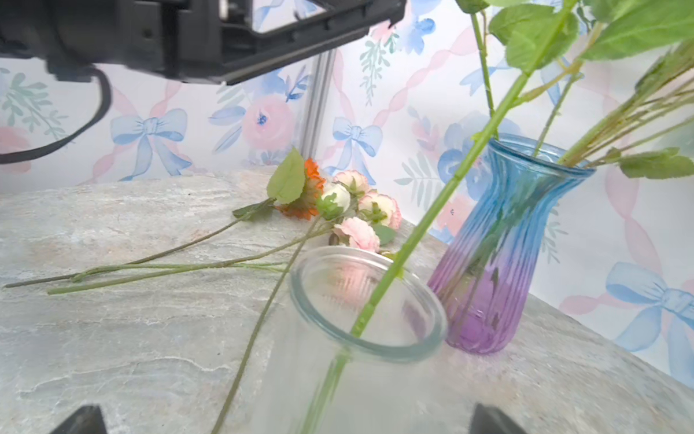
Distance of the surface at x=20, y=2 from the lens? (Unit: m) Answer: 0.13 m.
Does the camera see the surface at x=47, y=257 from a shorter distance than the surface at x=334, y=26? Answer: No.
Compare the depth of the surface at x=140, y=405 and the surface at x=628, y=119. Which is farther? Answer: The surface at x=628, y=119.
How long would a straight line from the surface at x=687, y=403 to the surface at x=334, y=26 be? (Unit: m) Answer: 0.60 m.
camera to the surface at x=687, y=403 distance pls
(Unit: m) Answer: 0.52 m.
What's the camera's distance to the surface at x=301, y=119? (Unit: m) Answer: 0.93 m.
